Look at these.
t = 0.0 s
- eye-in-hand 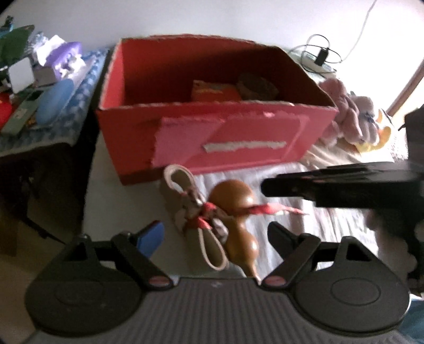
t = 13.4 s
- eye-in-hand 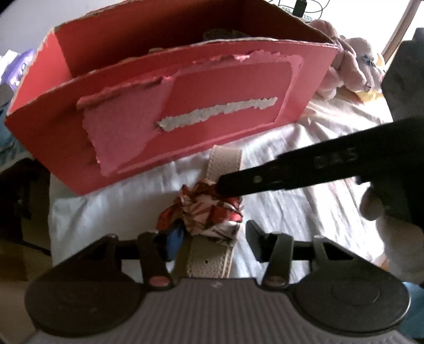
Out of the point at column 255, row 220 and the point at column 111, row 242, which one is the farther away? point at column 255, row 220
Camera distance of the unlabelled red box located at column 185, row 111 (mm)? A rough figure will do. 148
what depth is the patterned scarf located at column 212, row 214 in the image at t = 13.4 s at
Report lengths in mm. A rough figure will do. 134
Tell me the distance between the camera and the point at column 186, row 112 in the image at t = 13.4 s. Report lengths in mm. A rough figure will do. 149
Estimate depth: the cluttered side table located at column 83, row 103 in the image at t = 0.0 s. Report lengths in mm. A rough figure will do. 340
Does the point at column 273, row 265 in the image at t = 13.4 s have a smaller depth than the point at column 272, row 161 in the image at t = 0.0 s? Yes.
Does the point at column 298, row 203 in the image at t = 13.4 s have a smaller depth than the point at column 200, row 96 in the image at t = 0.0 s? Yes.
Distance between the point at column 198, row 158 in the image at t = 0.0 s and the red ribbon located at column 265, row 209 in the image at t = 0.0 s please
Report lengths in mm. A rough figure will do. 101
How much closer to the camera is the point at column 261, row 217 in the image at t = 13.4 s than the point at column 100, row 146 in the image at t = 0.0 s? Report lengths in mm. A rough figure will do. 90
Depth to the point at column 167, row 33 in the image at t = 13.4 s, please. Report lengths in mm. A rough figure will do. 232
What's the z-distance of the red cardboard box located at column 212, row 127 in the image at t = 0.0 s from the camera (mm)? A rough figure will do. 196
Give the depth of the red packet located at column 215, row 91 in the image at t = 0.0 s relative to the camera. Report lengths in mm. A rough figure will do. 316
